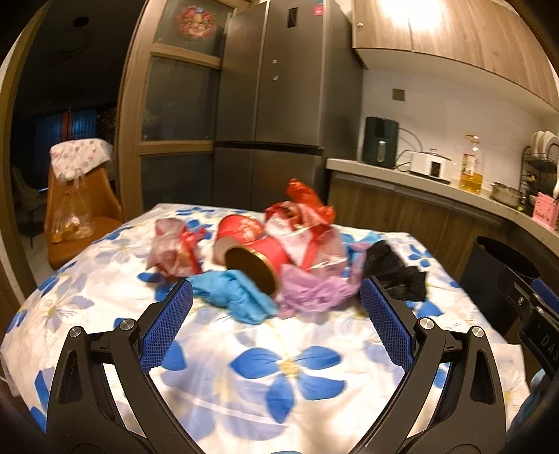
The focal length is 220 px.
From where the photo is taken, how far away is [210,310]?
8.37 inches

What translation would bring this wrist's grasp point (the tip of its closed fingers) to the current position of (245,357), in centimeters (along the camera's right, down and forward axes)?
(-2.9, 8.9, 3.5)

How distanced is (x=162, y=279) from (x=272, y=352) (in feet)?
0.552

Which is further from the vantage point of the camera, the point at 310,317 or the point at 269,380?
the point at 310,317

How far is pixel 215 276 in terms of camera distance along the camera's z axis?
230 mm

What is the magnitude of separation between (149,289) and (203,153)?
1.234 metres

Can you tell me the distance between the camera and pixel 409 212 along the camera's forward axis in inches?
32.23

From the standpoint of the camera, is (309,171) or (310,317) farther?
(309,171)

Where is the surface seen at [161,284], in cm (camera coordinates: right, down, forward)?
(-14.8, 7.9, 23.6)

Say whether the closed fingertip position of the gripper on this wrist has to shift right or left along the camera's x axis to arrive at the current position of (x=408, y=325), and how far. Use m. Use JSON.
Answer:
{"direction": "right", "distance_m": 0.052}

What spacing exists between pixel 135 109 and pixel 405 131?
1631mm

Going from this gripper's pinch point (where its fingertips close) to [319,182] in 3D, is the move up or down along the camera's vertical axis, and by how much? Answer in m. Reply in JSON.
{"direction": "up", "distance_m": 0.219}

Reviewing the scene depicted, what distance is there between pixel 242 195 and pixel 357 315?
104.6 centimetres

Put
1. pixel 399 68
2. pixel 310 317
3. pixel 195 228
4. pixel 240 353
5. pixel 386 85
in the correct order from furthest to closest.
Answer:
pixel 386 85, pixel 399 68, pixel 195 228, pixel 310 317, pixel 240 353

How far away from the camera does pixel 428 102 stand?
995 mm

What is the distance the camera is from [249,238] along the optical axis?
31.3cm

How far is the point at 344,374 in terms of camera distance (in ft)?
0.514

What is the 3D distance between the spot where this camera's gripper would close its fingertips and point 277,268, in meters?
0.110

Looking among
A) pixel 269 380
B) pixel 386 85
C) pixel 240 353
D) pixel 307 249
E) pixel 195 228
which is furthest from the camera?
pixel 386 85

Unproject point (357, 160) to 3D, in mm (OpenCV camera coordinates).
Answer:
(555, -428, 1365)

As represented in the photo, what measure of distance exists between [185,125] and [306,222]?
1.164 m

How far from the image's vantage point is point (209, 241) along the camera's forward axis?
1.237 ft

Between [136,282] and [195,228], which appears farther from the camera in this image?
[195,228]

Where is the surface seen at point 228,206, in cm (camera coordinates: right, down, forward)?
(-30.0, -9.8, 129.1)

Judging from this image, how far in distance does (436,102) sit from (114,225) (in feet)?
6.748

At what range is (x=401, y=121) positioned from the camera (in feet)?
3.767

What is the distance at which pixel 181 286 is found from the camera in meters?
0.097
